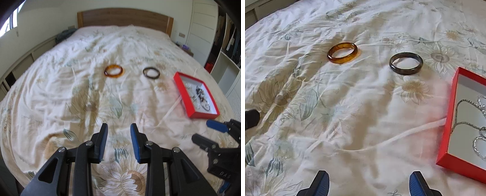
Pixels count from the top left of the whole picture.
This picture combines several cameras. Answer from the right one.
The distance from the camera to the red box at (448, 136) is 200 mm.
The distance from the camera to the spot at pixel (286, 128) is 266 mm.
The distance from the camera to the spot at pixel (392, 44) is 447 mm.
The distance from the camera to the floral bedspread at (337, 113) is 288 mm.
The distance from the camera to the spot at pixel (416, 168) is 211 mm.
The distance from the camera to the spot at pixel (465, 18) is 753 mm.
